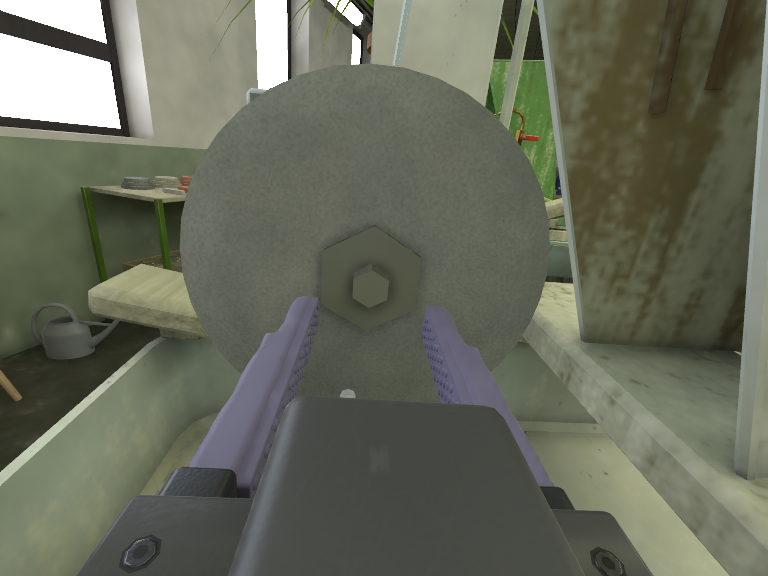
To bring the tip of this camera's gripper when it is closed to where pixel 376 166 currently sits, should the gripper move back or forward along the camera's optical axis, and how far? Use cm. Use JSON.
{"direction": "forward", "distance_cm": 2.9}

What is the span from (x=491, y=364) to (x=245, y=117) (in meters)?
0.226

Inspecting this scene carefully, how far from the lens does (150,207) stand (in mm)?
2431

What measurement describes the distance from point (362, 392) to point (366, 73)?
0.203 m

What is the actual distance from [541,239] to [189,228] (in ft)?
0.721

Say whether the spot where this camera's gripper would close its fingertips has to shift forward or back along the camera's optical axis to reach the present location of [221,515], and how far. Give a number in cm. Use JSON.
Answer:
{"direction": "back", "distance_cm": 11.5}

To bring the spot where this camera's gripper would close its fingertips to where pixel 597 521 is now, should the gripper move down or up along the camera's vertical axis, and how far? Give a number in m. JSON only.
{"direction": "down", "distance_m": 0.025}

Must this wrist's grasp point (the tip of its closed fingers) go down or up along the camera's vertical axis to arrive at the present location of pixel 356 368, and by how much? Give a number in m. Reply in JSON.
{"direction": "down", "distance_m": 0.043}

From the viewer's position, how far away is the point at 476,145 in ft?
0.642

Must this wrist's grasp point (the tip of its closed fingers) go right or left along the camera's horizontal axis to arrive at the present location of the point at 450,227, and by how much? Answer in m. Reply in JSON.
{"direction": "right", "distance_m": 0.047}

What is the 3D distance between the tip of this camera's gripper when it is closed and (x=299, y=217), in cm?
8.0

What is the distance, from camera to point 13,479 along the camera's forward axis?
0.823 feet

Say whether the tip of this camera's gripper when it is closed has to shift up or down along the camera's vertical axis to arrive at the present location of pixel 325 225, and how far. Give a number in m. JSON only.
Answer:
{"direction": "up", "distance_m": 0.052}

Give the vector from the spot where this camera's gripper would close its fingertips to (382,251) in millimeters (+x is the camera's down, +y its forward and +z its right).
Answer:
(-36, 42, 5)

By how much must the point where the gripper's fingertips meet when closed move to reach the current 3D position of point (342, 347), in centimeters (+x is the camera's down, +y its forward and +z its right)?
(2.7, 7.0, -2.2)

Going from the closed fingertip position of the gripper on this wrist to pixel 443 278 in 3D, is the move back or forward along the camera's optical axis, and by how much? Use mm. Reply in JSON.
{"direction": "forward", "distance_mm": 55}

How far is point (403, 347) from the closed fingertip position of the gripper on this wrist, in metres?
0.080

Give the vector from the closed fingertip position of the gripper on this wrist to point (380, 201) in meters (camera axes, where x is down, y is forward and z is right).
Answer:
(-0.065, 0.036, 0.004)

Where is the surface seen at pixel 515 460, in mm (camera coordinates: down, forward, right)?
(20, 41, 16)

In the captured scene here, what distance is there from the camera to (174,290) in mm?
419
